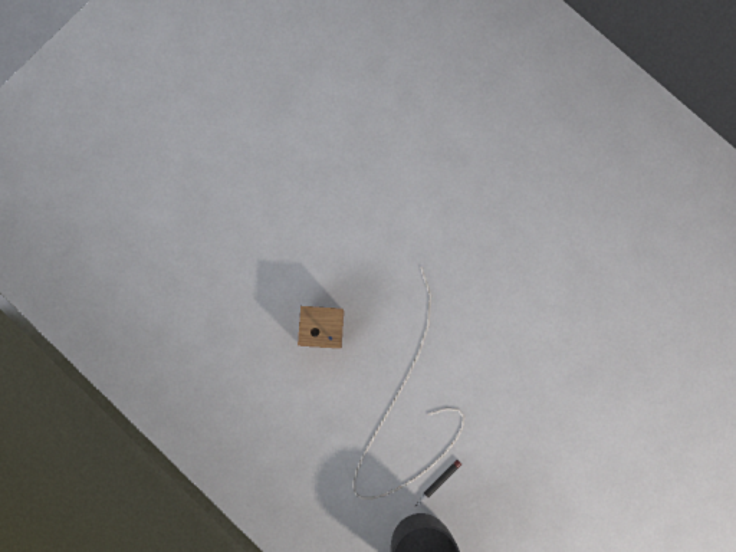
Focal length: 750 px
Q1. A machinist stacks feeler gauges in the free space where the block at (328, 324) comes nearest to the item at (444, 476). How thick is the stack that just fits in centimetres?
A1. 24.8

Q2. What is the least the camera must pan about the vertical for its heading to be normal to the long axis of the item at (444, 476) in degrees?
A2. 44

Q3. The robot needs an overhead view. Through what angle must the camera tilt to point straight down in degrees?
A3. 7

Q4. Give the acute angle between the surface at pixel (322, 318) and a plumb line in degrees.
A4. 90

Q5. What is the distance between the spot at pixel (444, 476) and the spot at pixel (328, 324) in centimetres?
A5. 29.7

